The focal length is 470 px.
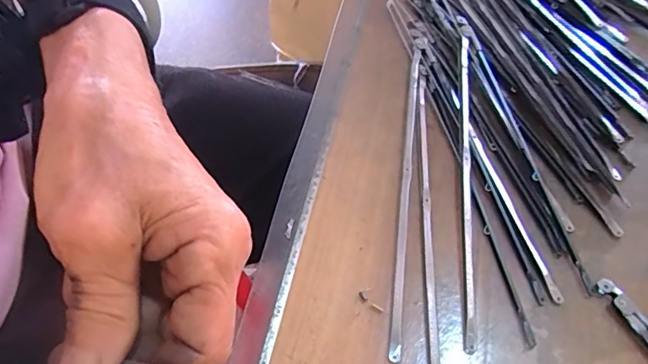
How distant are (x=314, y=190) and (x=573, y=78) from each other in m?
0.161

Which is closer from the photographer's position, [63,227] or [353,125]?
[63,227]

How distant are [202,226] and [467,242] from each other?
12.3 centimetres

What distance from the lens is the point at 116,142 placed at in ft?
0.543

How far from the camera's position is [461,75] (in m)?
0.265

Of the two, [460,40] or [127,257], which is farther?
[460,40]

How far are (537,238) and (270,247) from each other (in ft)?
0.411

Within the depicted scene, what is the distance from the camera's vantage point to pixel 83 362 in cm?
15.8

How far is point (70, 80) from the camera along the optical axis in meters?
0.178

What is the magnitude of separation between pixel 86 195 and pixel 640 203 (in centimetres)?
24.4

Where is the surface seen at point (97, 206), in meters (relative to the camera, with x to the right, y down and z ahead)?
(-0.073, 0.008, 0.156)

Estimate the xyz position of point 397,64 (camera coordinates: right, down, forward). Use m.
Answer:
(0.044, -0.070, 0.285)

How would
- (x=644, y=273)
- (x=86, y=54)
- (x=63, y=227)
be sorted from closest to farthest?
1. (x=63, y=227)
2. (x=86, y=54)
3. (x=644, y=273)

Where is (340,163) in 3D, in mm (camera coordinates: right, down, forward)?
(9, -10, 249)

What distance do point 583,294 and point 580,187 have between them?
5.8 centimetres

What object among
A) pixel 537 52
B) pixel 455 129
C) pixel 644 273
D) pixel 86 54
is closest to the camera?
pixel 86 54

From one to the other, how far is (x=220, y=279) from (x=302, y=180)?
0.295 feet

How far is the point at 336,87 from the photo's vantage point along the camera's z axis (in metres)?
0.279

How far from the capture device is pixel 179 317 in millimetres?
161

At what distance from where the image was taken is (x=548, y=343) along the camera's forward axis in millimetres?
192

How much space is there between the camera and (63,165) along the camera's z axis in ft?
0.530

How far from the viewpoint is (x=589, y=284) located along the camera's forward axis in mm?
202

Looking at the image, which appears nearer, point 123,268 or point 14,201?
point 123,268
